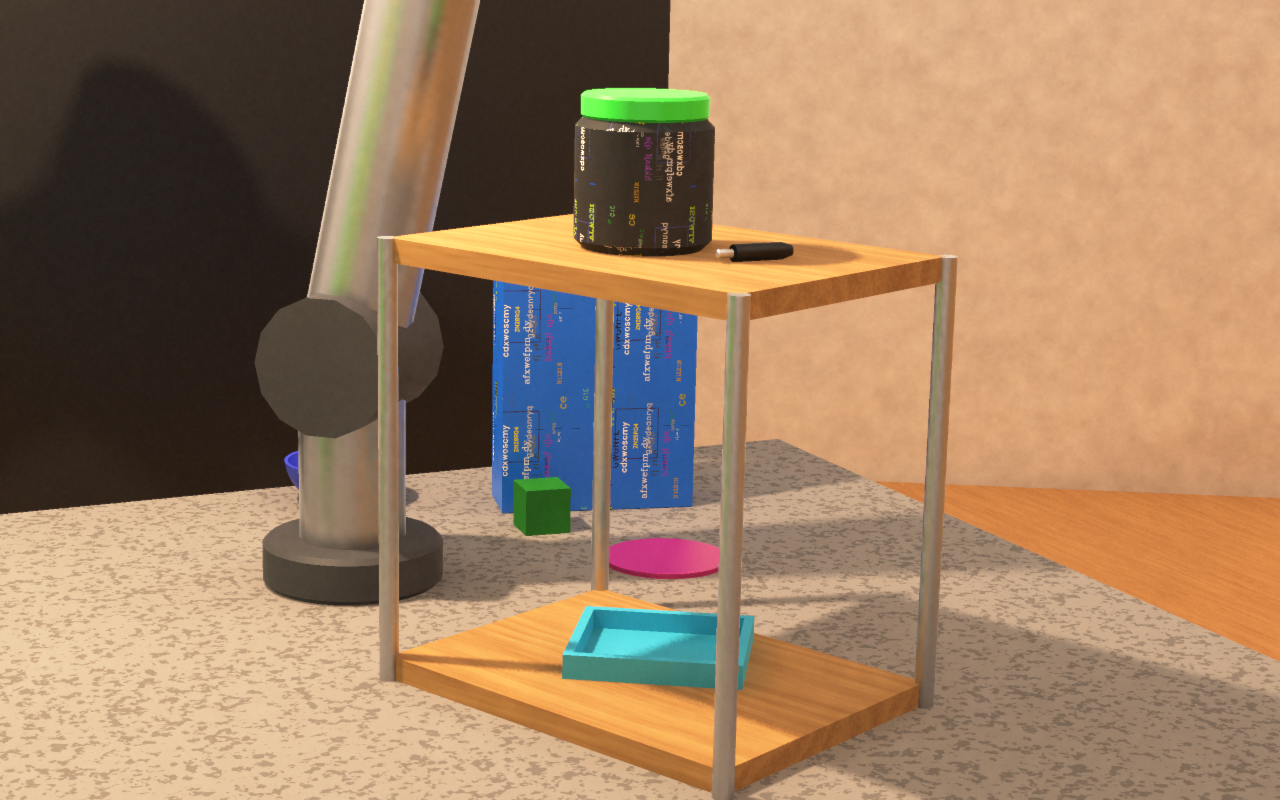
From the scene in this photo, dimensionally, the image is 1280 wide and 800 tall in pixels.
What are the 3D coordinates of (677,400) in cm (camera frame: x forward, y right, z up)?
(182.2, 3.2, 0.0)

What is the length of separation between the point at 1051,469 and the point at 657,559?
3570 mm

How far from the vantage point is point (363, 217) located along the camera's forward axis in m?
1.52

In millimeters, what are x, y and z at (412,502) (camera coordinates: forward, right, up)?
(1841, -196, -88)

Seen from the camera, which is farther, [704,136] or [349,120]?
[349,120]

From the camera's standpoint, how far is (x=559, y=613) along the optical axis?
4.934ft

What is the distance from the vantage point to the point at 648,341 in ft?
5.92

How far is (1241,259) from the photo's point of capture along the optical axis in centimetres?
496.9

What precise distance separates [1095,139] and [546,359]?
3.39 metres

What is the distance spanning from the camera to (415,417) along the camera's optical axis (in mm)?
2229

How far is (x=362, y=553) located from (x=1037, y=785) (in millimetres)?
549

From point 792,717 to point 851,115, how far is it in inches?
148.68

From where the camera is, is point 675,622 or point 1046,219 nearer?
point 675,622

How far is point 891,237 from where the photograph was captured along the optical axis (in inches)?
197.84

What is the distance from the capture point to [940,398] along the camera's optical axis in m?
1.33

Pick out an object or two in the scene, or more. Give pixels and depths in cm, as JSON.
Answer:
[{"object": "coaster", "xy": [664, 558], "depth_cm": 168.1}, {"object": "block", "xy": [541, 506], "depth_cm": 174.6}]

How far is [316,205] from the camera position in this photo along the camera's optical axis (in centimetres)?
213.5

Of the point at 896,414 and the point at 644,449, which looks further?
the point at 896,414
